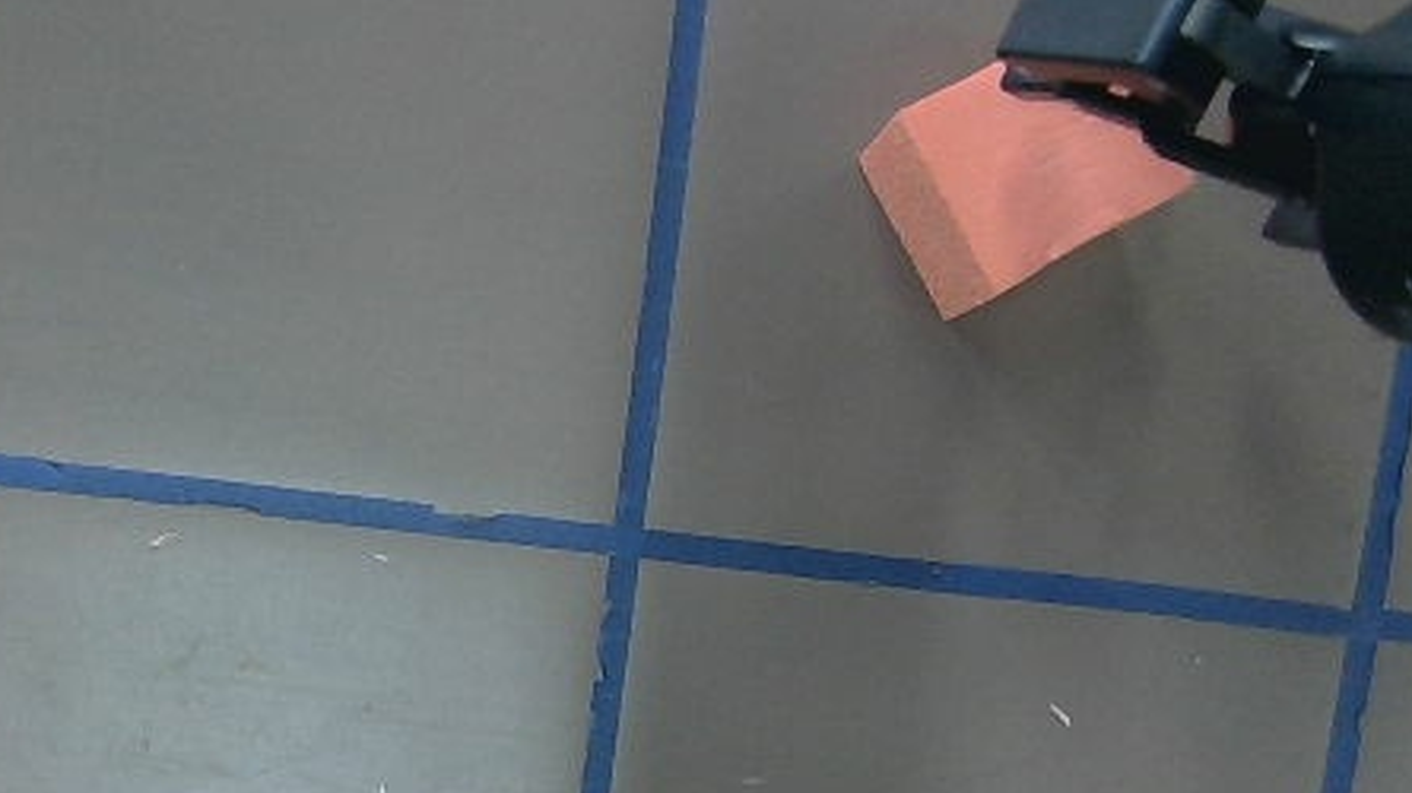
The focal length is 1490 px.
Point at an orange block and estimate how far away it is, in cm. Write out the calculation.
Location: (991, 182)
Edges: (974, 76), (1071, 251)
Size in the image = sqrt((1071 - 974)^2 + (251 - 76)^2) = 200 px
Physical size: about 5.6 cm
Distance = focal length * physical size / size in the image = 1490 * 5.6 / 200 = 41.7 cm
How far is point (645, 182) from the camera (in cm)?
47.4
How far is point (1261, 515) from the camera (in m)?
0.479
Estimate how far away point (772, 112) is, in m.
0.471
